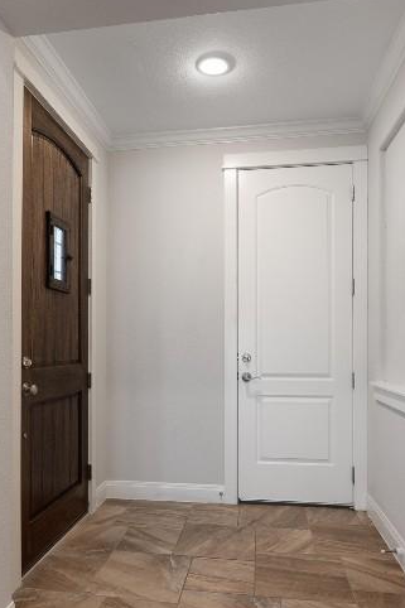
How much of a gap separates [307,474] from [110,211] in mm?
2298

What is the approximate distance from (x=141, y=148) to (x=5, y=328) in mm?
2086

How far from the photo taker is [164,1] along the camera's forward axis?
161cm

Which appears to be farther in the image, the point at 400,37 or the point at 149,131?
the point at 149,131

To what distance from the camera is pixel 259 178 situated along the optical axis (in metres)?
3.21

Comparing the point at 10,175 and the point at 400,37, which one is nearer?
the point at 10,175

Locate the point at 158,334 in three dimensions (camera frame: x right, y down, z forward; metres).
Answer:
(-0.32, 0.22, 3.25)

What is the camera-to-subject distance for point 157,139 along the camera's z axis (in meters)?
3.31

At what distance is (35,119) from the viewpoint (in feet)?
7.68

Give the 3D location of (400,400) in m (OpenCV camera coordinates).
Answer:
(0.99, 0.49, 2.34)

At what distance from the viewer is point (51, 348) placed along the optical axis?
2455mm

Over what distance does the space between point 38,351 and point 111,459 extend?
1297mm

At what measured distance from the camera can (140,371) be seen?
3.26 meters

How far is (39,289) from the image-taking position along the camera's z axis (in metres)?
2.34

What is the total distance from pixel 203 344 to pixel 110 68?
5.76ft

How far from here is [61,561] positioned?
2.25 m

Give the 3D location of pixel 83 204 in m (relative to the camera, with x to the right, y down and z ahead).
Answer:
(-0.76, -0.62, 2.96)

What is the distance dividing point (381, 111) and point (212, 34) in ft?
3.81

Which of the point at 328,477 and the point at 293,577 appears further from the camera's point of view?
the point at 328,477

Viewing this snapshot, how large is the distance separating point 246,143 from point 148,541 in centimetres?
261

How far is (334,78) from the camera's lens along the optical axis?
2676mm

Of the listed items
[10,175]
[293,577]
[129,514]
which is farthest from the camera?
[129,514]

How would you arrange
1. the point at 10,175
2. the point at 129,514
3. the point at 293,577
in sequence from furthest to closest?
the point at 129,514 → the point at 293,577 → the point at 10,175
